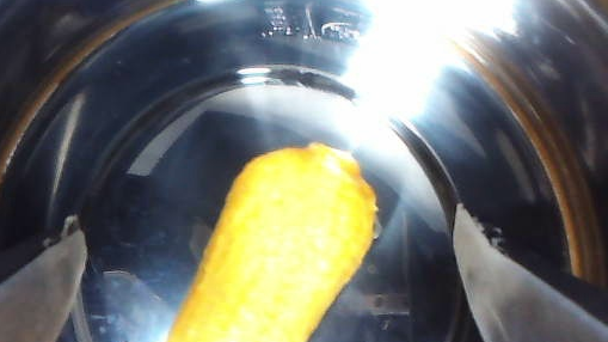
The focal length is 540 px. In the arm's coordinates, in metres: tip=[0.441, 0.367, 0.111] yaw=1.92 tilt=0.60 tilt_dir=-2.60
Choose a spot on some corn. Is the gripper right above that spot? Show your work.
Corn: at (271, 285)
Going straight down, the gripper lands at: (273, 232)
Offset right in the image: about 0.001 m
Offset up in the image: about -0.012 m
Image right, in the arm's axes = (cos(yaw), sin(yaw)) = (cos(1.92), sin(1.92)) = (-0.342, 0.940)
Image up, in the arm's axes = (-sin(yaw), cos(yaw)) = (-0.940, -0.342)
Move = offset right * image right + offset up * image up = 0.001 * (-0.342, 0.940) + (-0.012) * (-0.940, -0.342) = (0.011, 0.005) m
Goal = tip + move = (0.441, 0.367) + (0.011, 0.005) = (0.452, 0.372) m
Length of the move = sqrt(0.011^2 + 0.005^2) = 0.012 m
Lined up (within 0.02 m)? 0.012 < 0.02, so yes
